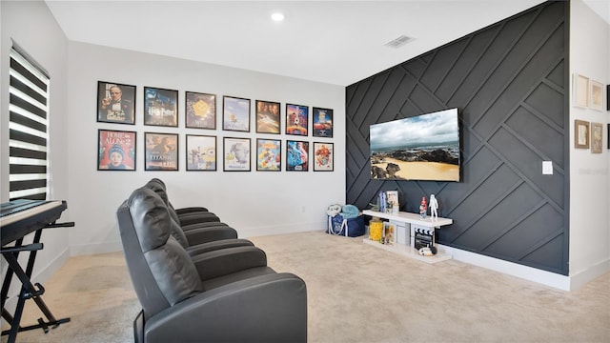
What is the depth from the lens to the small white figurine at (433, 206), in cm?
377.9
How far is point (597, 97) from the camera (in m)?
3.006
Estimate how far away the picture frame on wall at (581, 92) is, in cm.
280.1
